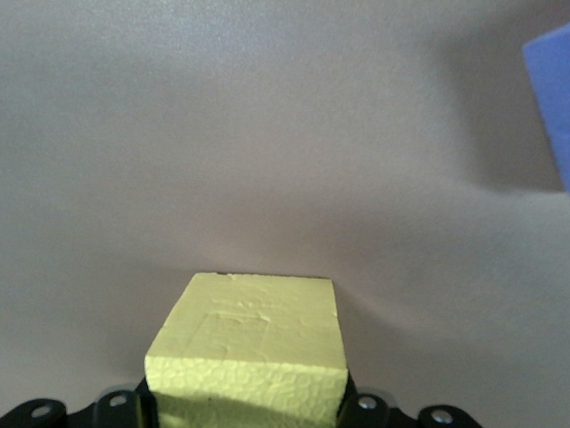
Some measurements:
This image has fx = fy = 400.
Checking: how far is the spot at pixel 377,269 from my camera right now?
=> ~166mm
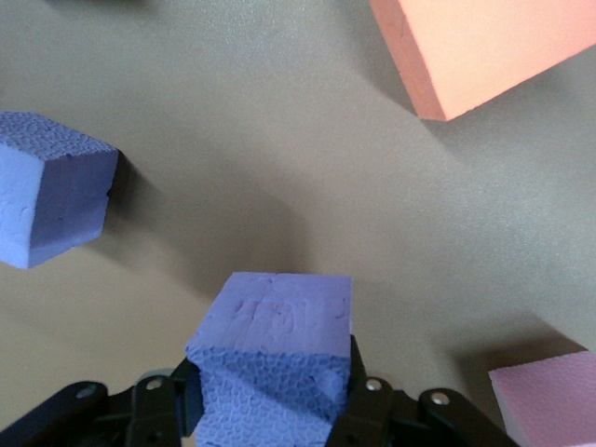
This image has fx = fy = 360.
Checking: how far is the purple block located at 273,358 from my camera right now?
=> ~123mm
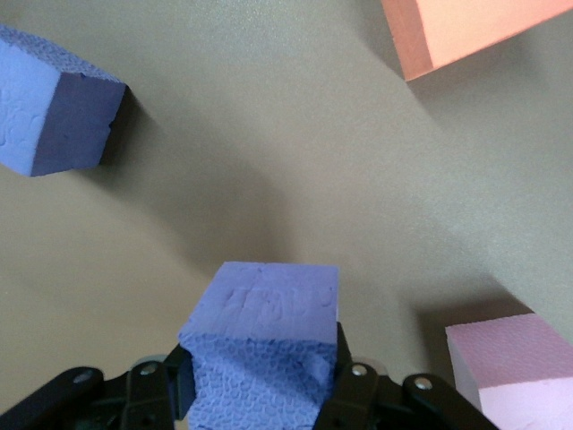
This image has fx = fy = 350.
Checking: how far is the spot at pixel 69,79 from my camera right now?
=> ~171mm
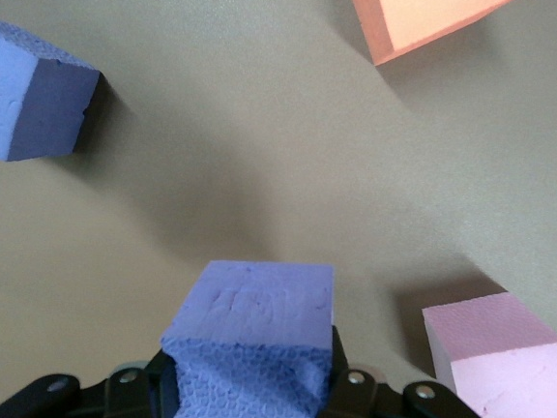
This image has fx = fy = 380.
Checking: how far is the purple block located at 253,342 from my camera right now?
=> ~124mm
